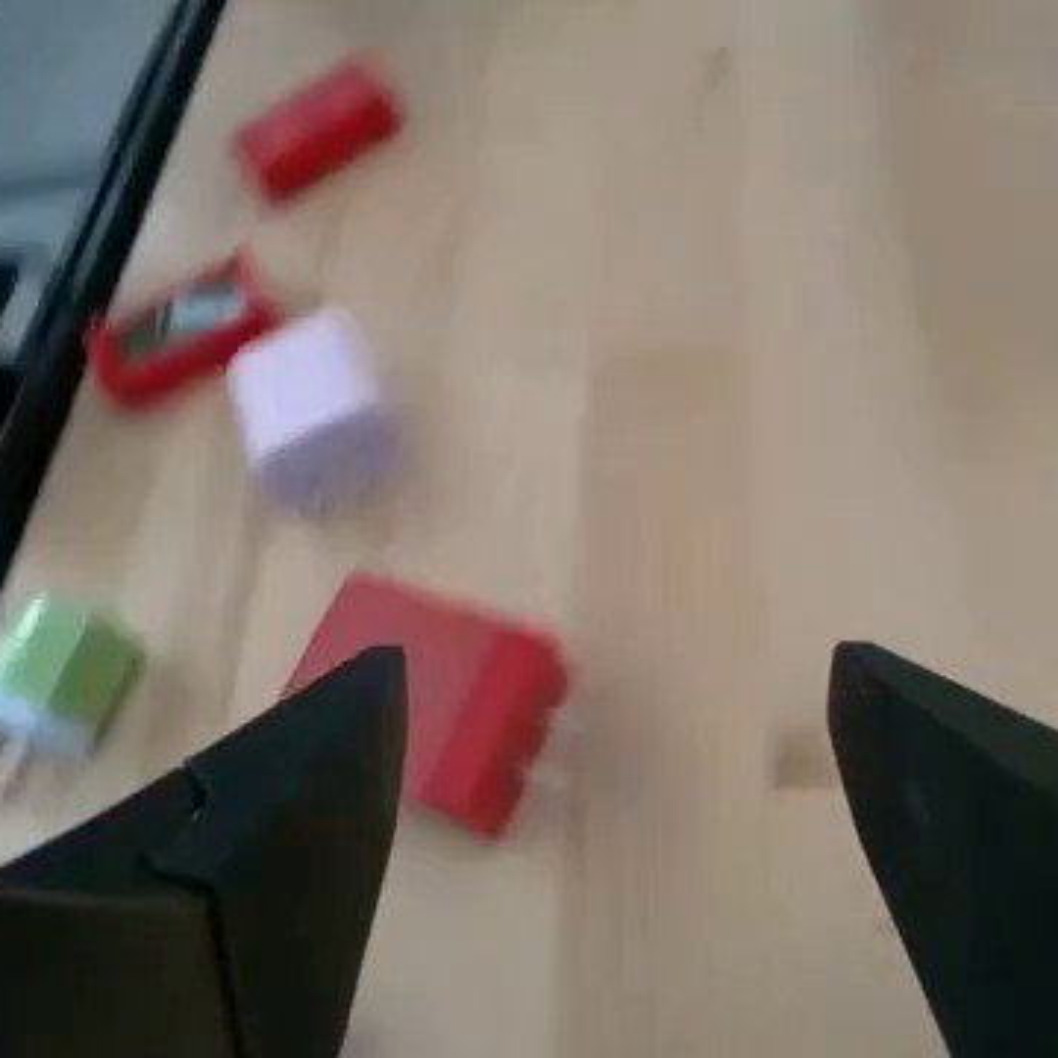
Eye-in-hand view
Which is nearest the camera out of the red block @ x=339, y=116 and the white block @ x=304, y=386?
The white block.
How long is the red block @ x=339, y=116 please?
6.1 cm.
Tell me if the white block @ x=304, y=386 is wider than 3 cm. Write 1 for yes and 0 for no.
1
